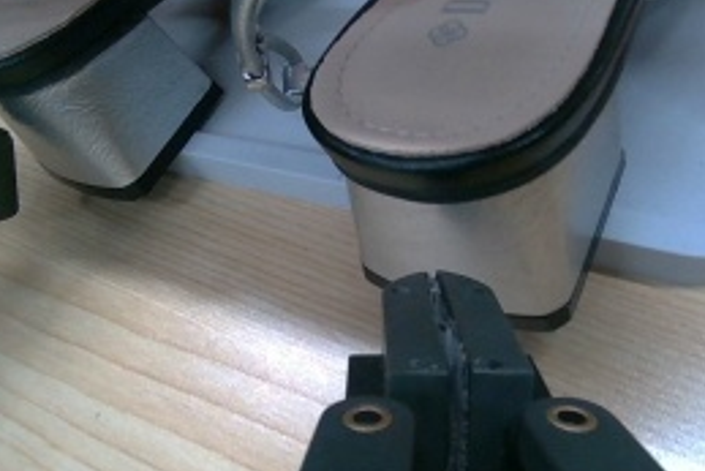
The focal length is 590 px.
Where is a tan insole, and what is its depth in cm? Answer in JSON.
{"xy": [458, 63], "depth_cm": 10.5}
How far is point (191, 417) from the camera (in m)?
0.15
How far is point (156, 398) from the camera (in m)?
0.16
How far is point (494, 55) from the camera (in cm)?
10.3
